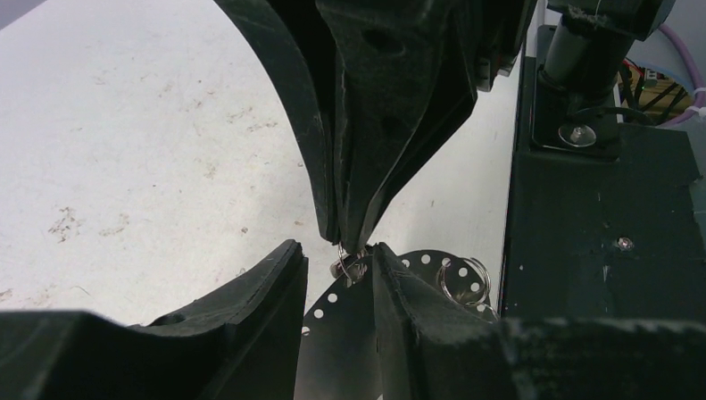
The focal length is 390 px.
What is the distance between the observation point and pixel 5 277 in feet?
0.962

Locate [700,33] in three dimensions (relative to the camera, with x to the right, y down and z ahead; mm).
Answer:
(377, -181, 421)

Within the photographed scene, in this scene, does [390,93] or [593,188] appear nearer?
[390,93]

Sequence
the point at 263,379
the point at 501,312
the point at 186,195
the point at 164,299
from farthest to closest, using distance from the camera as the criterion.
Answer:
the point at 186,195 → the point at 164,299 → the point at 501,312 → the point at 263,379

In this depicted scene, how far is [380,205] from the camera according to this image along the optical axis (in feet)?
0.476

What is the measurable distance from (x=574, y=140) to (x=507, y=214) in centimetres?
9.8

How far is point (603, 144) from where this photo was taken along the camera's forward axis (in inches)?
12.81

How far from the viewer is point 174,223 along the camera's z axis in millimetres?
313

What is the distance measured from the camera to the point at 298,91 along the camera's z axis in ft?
0.350

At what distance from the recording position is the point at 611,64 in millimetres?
333

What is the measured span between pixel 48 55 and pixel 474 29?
600 millimetres

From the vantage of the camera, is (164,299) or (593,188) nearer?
(164,299)

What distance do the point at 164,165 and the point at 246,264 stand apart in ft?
0.470

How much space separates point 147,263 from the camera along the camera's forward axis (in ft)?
0.958

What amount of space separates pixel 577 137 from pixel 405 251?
0.184 metres

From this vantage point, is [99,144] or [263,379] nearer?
[263,379]

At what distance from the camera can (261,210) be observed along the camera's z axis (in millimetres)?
316

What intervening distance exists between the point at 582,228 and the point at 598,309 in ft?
0.207

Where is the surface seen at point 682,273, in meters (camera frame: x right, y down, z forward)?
(0.220, 0.049, 0.257)

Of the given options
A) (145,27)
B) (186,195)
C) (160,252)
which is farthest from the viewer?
(145,27)

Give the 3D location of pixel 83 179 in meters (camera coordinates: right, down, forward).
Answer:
(-0.249, -0.019, 0.351)

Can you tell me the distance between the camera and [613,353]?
0.102ft

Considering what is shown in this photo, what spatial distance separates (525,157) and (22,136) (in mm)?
497
